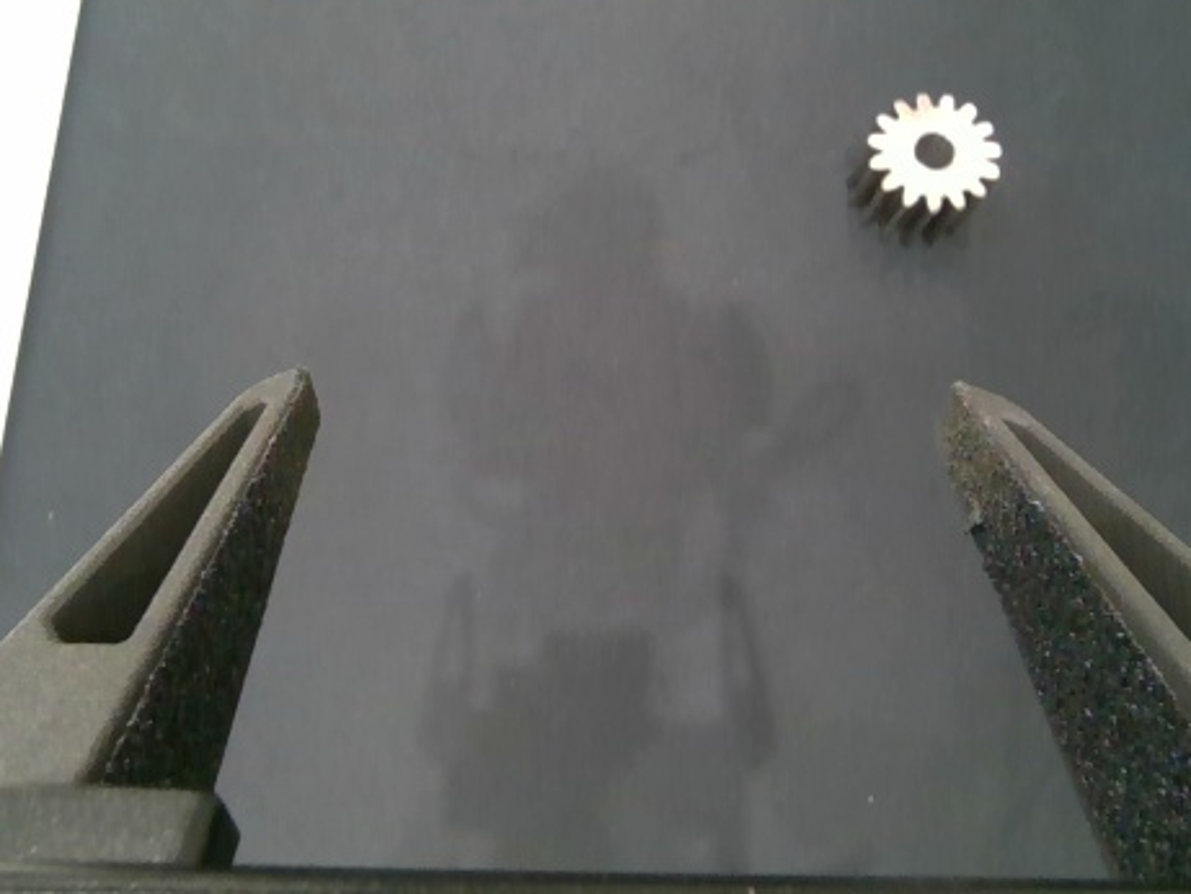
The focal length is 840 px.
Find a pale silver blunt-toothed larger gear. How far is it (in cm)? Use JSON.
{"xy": [928, 169], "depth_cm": 32.2}
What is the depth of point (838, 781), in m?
0.305
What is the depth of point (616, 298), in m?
0.350
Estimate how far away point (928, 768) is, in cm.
30.4
